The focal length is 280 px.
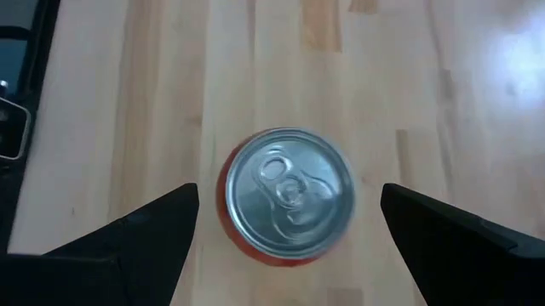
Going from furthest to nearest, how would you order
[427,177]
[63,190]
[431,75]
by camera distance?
[431,75], [427,177], [63,190]

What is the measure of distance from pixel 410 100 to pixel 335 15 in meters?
0.113

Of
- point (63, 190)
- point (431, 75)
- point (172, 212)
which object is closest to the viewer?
point (172, 212)

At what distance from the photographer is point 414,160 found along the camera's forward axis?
0.249 metres

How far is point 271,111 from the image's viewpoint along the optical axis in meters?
0.248

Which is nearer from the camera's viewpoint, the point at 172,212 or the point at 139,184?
the point at 172,212

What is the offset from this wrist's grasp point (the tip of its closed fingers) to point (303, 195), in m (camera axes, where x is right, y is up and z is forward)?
(0.003, 0.000, 0.004)

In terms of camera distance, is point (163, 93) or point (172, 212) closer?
point (172, 212)

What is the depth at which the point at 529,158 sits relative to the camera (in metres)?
0.259

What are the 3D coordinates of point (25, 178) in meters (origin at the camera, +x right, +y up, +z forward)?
(-0.193, -0.023, 0.216)

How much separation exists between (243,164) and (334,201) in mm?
41

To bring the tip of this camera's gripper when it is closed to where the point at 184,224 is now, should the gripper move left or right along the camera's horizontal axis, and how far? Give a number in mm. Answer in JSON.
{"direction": "left", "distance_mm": 39}

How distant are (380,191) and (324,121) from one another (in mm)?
78

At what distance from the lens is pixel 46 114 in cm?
22.9

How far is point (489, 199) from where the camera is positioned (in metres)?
0.246

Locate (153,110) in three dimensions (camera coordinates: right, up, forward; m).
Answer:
(-0.101, 0.035, 0.239)

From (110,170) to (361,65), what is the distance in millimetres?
244

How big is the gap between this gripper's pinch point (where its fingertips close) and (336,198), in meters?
0.018

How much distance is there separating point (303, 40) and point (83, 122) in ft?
0.691

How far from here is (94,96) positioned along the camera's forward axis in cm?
23.7

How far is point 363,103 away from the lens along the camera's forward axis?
0.258 metres

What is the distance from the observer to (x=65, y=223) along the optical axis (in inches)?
8.31

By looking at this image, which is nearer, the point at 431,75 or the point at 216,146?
the point at 216,146

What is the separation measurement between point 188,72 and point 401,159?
20.7 cm

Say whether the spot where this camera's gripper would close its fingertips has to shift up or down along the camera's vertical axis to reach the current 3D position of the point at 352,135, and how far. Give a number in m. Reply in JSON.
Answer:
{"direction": "up", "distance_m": 0.032}

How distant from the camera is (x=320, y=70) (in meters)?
0.262

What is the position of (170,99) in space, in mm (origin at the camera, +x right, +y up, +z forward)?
(-88, 45, 242)
